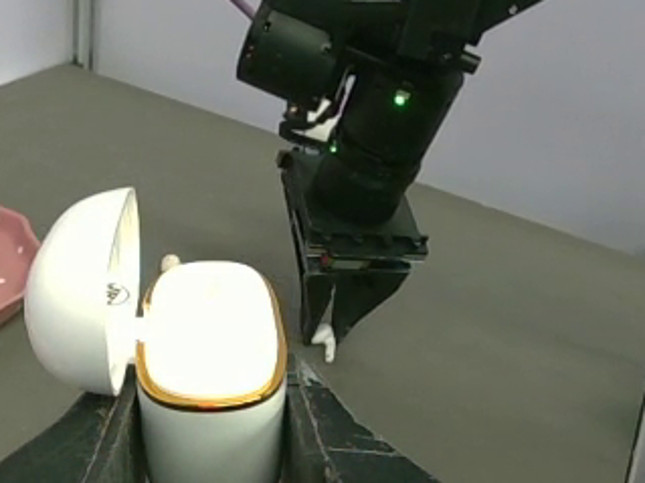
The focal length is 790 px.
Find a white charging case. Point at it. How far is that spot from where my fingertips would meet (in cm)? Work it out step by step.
Where the fingertips would meet: at (213, 376), depth: about 14.9 cm
White charging case: at (205, 342), depth: about 12.1 cm
Ahead = object depth - fingertip depth = 12.1 - 14.9 = -2.8 cm
Right of the fingertips: about -0.1 cm
Down from the fingertips: about -0.9 cm
Straight-line distance = sqrt(ahead^2 + right^2 + down^2) = sqrt((-2.8)^2 + (-0.1)^2 + (-0.9)^2) = 2.9 cm
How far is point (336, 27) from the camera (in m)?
0.43
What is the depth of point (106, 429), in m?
0.11
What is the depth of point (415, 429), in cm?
50.0
